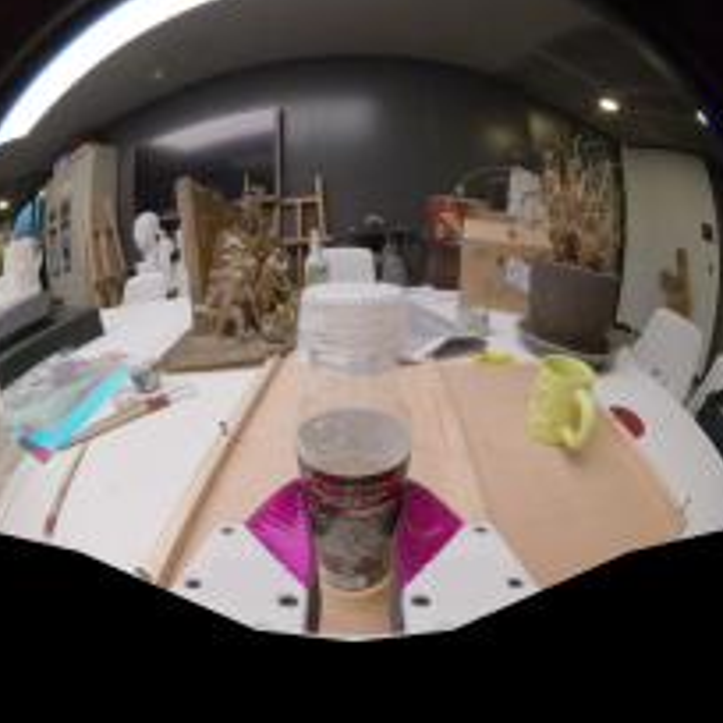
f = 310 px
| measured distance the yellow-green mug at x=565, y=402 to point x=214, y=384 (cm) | 53.3 |
